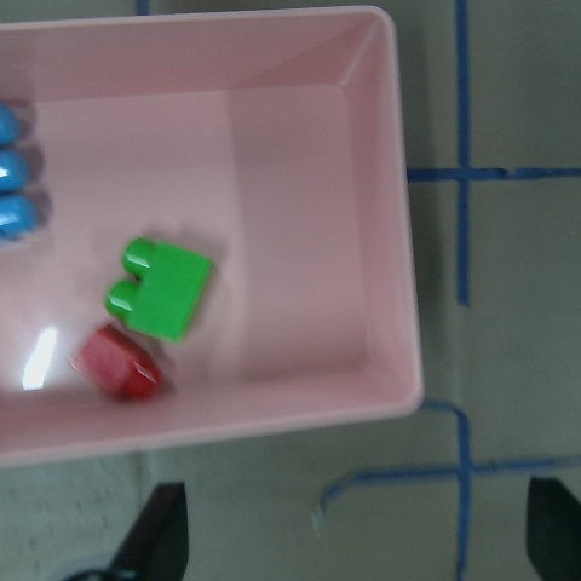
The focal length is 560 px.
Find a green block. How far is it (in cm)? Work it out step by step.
Pixel: (155, 305)
Opposite edges: (139, 332), (173, 245)
Apparent size = √((173 - 139)² + (332 - 245)²) = 93 px
Real size ≈ 6.3 cm
Depth = focal length · real size / apparent size = 560 · 6.3 / 93 = 37.9 cm
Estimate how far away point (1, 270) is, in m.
0.402
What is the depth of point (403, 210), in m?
0.329
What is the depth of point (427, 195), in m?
0.437
